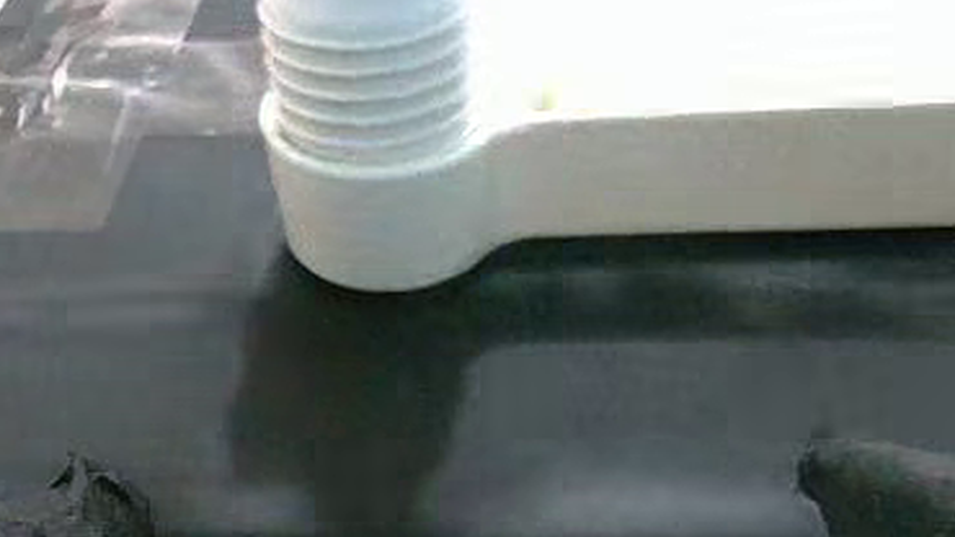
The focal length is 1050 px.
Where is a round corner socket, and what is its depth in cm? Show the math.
Position in the image: (372, 228)
Opposite edges: (273, 185), (494, 227)
Size in the image = sqrt((494 - 273)**2 + (227 - 185)**2) = 225 px
Physical size ~ 4.7 cm
Depth = focal length * physical size / size in the image = 1050 * 4.7 / 225 = 21.9 cm
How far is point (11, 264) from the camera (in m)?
0.23
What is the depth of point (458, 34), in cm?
19.5
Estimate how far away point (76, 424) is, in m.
0.19
